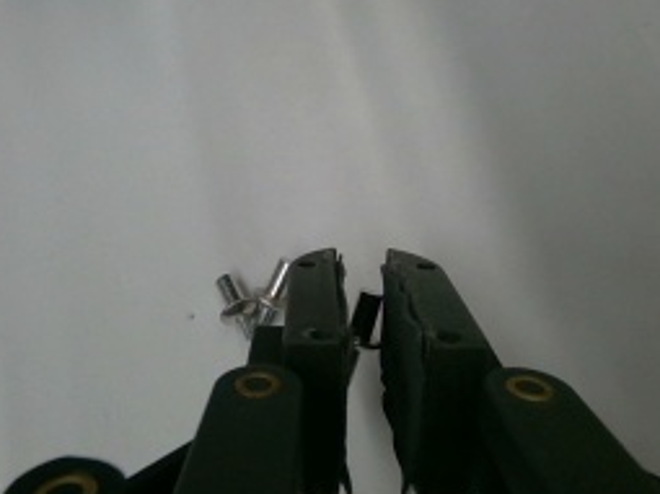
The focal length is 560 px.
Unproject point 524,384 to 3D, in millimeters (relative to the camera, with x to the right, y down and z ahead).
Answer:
(24, 17, 71)

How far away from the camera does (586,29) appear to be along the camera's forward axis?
5.73 inches

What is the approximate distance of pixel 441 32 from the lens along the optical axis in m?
0.150

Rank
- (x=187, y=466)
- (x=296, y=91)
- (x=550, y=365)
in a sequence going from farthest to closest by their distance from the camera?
(x=296, y=91), (x=550, y=365), (x=187, y=466)

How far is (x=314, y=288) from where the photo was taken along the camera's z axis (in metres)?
0.091

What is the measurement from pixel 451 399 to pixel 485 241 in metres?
0.066

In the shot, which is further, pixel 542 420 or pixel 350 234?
pixel 350 234

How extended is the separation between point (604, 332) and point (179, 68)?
12.7 centimetres

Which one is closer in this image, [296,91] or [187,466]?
[187,466]

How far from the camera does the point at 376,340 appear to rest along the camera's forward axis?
0.355ft

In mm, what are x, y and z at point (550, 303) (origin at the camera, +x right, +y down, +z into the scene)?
(49, 13, 127)

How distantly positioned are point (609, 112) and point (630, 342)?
2.18 inches

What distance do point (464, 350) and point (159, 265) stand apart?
0.091 metres

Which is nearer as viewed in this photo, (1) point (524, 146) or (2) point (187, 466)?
(2) point (187, 466)

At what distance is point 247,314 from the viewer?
12.6cm

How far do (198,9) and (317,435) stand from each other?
0.133m

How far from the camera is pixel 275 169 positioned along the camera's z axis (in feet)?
0.473

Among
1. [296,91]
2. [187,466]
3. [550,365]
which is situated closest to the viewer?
[187,466]

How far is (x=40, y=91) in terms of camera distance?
0.160m

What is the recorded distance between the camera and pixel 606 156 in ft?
0.445

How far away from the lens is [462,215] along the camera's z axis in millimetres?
135

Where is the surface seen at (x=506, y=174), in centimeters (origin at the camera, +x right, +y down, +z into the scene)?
(4.2, -1.7, 13.7)

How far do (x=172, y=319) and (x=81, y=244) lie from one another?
33 mm
